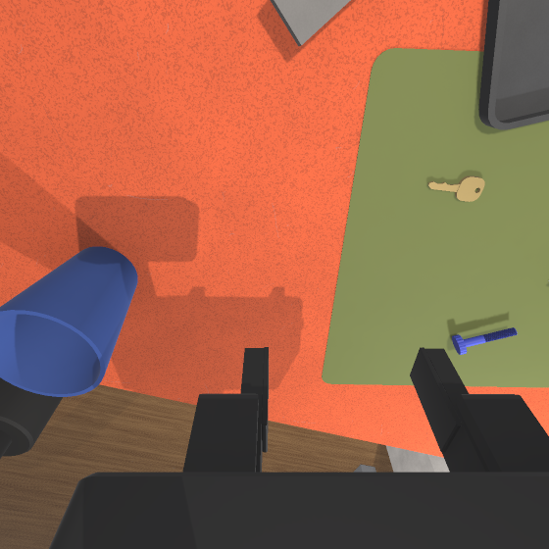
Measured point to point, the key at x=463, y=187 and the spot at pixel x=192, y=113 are 8.0 inches apart.
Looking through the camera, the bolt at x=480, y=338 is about 12.8 inches away.
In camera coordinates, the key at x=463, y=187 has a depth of 9.9 inches.
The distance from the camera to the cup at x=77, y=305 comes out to 8.4 inches.
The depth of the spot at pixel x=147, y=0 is 7.6 inches.
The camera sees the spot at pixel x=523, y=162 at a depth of 9.6 inches.
